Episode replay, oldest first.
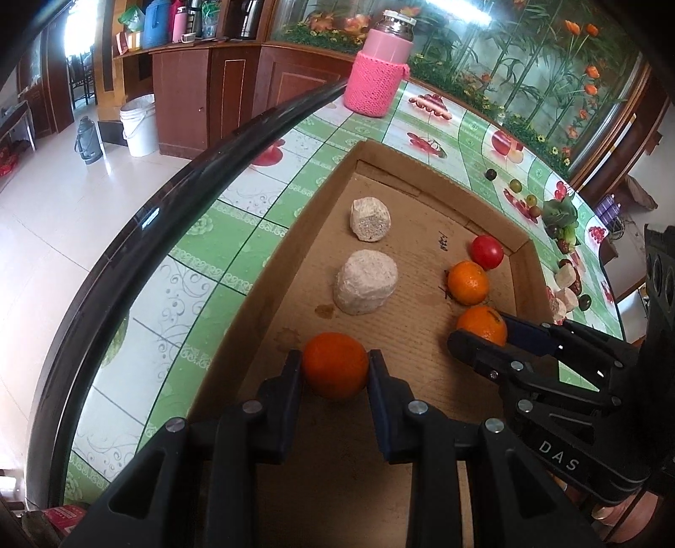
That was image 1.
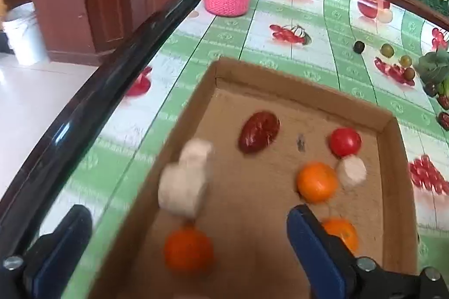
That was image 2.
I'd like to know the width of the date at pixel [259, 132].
roughly 2.8cm

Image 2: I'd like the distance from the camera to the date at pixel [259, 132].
It's roughly 21.4cm from the lens.

